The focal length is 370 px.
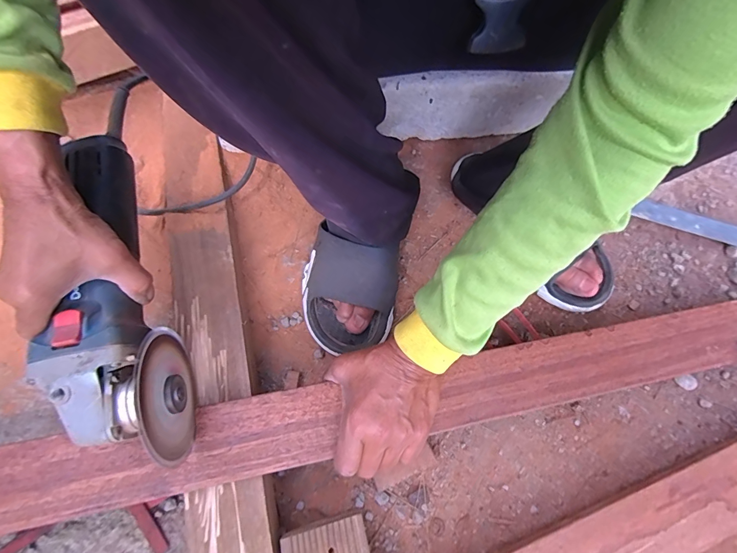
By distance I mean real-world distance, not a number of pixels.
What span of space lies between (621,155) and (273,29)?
0.639 ft

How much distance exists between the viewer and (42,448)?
305 mm

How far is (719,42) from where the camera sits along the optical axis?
16.2cm

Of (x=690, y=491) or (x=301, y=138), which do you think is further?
(x=690, y=491)

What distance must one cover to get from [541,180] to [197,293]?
33.7 cm

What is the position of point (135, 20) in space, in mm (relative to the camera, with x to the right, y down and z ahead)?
(-88, -97, 141)

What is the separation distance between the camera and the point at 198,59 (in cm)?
15.4

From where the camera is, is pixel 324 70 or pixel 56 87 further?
pixel 56 87

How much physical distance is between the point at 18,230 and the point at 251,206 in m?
0.256

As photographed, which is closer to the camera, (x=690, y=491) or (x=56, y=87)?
(x=56, y=87)

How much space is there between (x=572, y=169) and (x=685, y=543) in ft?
1.192

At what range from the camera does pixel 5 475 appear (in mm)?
295

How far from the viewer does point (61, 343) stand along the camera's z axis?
26.2 cm

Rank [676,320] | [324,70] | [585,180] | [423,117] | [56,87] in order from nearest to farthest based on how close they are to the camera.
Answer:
[324,70], [585,180], [56,87], [676,320], [423,117]

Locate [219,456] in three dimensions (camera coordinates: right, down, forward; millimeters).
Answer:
(-126, 152, 315)

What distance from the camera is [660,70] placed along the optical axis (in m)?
0.178

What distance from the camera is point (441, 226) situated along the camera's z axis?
499 mm

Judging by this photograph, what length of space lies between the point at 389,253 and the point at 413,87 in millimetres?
219

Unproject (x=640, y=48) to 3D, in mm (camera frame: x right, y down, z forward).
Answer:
(132, -110, 180)

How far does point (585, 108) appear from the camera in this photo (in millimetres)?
212

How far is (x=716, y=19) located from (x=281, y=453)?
380 mm

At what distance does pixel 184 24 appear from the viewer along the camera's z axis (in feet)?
0.462

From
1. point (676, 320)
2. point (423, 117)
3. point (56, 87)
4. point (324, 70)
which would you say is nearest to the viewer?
point (324, 70)
